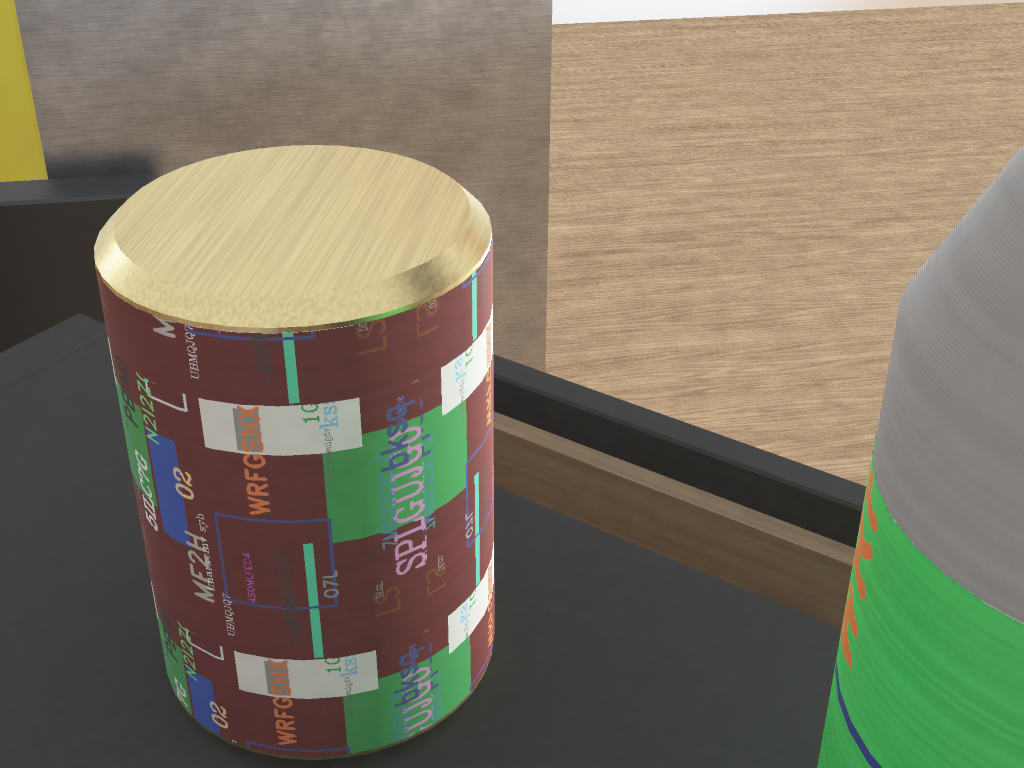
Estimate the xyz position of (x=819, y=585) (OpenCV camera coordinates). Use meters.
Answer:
(0.091, 0.059, 0.400)

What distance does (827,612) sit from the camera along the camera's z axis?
40.3cm

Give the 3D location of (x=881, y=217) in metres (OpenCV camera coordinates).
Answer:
(0.933, -0.420, 3.435)

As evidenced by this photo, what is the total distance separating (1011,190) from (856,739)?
75 mm

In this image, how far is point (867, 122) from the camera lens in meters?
3.993

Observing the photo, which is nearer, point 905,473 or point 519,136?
point 905,473

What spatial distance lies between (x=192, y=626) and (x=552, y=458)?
18.9cm

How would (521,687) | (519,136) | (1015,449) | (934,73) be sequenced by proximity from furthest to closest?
(934,73) > (519,136) > (521,687) > (1015,449)

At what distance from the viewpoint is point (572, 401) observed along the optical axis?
0.437 m

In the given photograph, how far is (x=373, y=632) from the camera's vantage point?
26.5cm

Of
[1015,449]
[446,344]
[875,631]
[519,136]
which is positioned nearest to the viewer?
[1015,449]

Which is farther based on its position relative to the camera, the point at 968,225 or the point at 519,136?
the point at 519,136

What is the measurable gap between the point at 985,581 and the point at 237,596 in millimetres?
153

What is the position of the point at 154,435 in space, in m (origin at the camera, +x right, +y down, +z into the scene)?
(-0.065, 0.009, 0.248)

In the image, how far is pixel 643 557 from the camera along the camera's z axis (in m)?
0.342

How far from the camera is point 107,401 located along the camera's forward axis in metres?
0.402

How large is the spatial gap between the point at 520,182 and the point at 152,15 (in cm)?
52.2

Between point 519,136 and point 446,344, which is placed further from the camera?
point 519,136

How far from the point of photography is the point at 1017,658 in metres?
0.147

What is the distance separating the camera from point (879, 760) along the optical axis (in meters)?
0.172

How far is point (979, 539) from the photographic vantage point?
145 mm

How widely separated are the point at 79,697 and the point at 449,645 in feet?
0.283

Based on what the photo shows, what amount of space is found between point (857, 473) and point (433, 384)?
2348mm
